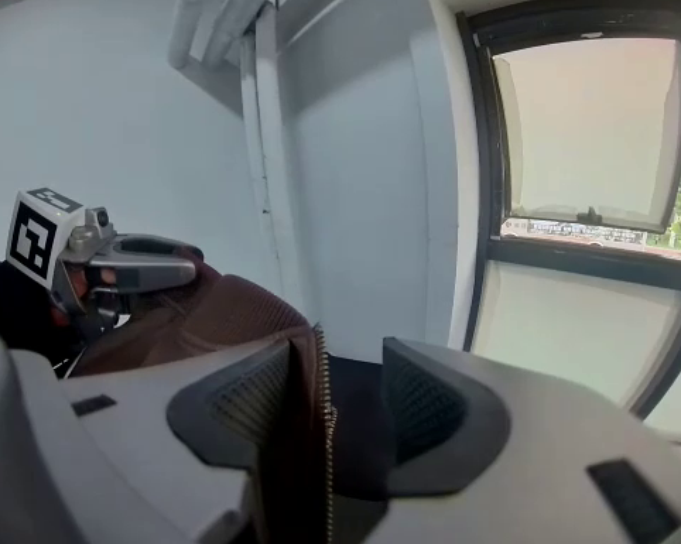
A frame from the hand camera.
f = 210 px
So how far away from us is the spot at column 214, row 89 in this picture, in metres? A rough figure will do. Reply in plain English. Along the camera's viewing axis, the spot at column 214, row 89 is 0.84 m out.
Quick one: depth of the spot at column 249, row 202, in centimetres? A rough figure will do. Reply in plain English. The range from the camera to the spot at column 249, row 202 is 120 cm.
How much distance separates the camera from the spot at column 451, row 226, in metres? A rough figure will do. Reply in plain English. In this image, the depth of the spot at column 451, row 226 is roughly 0.56 m.
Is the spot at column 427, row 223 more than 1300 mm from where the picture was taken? No.
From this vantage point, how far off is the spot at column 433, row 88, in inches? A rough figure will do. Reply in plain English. The camera is separated from the spot at column 433, row 88 by 17 in.
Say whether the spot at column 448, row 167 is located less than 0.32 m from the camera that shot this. No.
